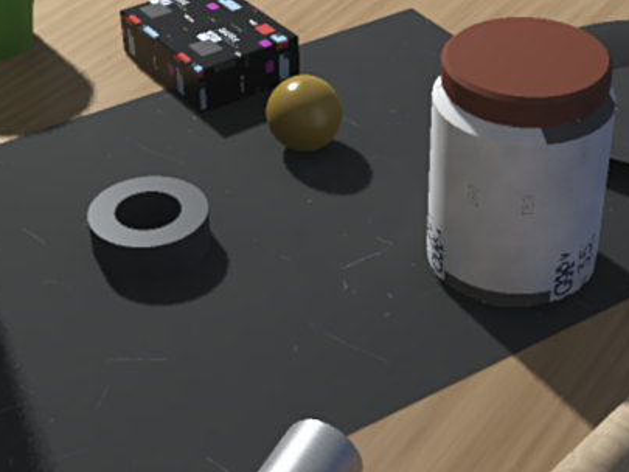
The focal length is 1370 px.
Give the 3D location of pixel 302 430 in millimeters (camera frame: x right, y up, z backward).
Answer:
(-5, -73, -517)

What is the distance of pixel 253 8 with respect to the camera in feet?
2.610

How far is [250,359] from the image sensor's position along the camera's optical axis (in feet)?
1.956

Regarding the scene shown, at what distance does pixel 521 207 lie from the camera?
1.901 feet

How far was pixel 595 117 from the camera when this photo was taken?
1.871ft

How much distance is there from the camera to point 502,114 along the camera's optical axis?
55.8 cm

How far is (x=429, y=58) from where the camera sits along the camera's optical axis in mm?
802

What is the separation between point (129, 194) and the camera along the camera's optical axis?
664 mm

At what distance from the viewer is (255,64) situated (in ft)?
2.497

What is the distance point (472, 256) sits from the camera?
60.4 cm
